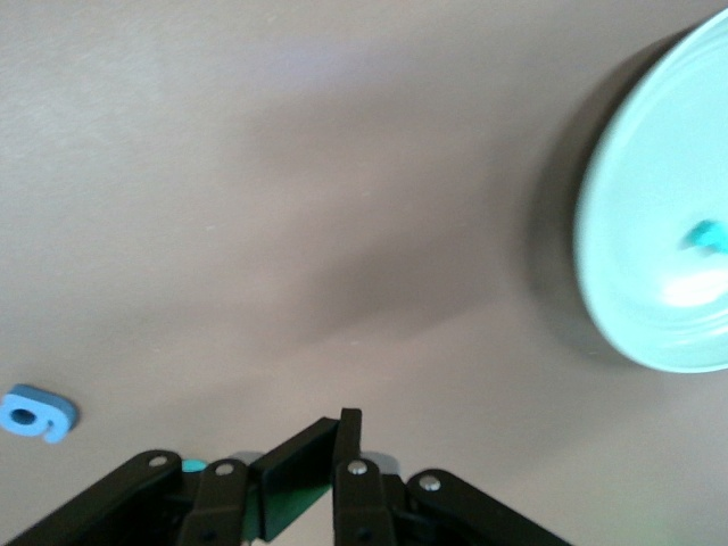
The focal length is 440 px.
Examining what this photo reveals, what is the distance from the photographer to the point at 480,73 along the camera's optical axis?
204 mm

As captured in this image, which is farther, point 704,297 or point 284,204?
point 704,297

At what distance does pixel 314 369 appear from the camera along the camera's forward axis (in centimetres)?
24.9

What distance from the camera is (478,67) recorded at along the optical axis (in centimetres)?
20.3

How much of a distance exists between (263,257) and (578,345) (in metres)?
0.197

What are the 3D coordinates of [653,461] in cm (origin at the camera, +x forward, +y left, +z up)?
(32.2, -21.2, -13.8)

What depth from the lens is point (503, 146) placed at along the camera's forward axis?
21.8 centimetres

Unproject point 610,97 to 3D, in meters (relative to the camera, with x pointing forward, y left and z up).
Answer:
(0.217, -0.121, 0.088)

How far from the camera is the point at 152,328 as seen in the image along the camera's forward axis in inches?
8.89

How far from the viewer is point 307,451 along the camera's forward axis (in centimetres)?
12.9

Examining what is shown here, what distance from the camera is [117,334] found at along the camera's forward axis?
0.735ft

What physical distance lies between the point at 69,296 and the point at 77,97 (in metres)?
0.093

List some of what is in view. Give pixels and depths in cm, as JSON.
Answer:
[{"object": "teal letter", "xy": [709, 237], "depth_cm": 24.4}]

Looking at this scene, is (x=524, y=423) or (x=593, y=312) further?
(x=524, y=423)

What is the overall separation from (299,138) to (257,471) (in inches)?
5.66

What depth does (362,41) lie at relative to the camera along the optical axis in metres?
0.191

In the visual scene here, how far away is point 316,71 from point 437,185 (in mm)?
78

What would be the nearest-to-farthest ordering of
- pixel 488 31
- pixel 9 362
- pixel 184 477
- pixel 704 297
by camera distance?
pixel 184 477
pixel 488 31
pixel 9 362
pixel 704 297
